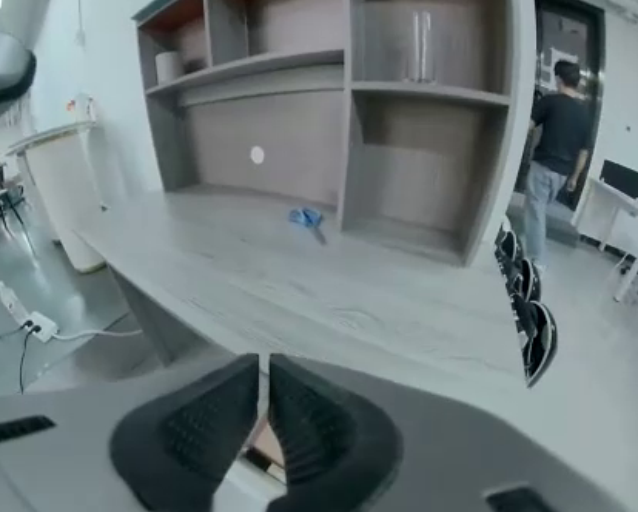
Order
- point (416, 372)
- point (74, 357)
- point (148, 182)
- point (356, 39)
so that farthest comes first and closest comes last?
1. point (148, 182)
2. point (74, 357)
3. point (356, 39)
4. point (416, 372)

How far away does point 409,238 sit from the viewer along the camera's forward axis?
0.477 meters

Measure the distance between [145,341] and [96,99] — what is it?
1.417 metres

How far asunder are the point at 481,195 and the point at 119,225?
80.2 cm

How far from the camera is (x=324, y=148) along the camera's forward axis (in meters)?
0.533

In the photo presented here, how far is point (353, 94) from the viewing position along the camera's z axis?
346 millimetres

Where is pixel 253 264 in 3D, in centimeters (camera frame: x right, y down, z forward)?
(-10.7, 1.5, 37.1)

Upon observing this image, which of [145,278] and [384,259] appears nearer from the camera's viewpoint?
[145,278]

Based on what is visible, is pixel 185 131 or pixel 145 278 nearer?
pixel 145 278

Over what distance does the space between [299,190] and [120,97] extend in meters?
1.047

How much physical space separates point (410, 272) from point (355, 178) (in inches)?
8.50

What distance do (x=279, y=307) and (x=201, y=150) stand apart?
67.0 centimetres

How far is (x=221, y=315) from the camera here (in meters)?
0.277

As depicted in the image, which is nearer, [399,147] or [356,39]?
[356,39]

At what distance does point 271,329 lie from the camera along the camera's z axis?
0.269 meters

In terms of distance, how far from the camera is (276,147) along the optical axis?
579mm

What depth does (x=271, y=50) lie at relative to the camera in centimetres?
43.4

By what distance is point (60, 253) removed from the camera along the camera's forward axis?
3.112 ft

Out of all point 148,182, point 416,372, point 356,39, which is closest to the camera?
point 416,372

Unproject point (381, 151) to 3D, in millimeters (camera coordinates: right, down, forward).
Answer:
(143, -225, 487)

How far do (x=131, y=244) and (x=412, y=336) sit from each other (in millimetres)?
531

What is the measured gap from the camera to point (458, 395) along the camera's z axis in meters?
0.214

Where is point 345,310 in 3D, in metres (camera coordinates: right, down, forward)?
(0.036, 0.072, 0.306)
